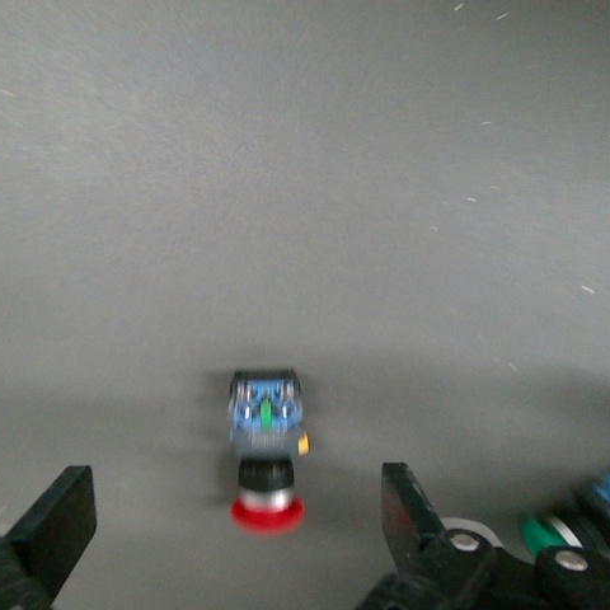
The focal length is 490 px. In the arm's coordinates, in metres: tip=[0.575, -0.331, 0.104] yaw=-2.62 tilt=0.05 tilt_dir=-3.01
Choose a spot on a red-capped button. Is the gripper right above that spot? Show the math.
Red-capped button: at (267, 445)
Where the gripper would land: (242, 416)
Gap right in the image ≈ 0.012 m
Gap up in the image ≈ -0.015 m
Image right, in the arm's axes = (cos(yaw), sin(yaw)) = (cos(-2.62), sin(-2.62)) = (-0.867, -0.498)
Image up, in the arm's axes = (-sin(yaw), cos(yaw)) = (0.498, -0.867)
Move = gap right × image right + gap up × image up = 0.012 × (-0.867, -0.498) + (-0.015) × (0.498, -0.867) = (-0.018, 0.007) m
Target = tip + move = (0.575, -0.331) + (-0.018, 0.007) = (0.557, -0.324) m
Length of the move = √((-0.018)² + 0.007²) = 0.019 m
Lined up (within 0.02 m)? 0.019 < 0.02, so yes
